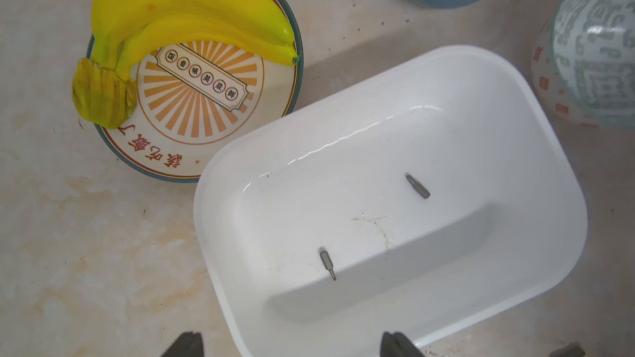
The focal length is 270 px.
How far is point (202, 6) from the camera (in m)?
0.210
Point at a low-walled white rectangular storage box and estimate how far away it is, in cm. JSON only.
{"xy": [476, 104], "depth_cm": 19.7}
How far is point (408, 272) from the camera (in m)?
0.231
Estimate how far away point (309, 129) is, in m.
0.218
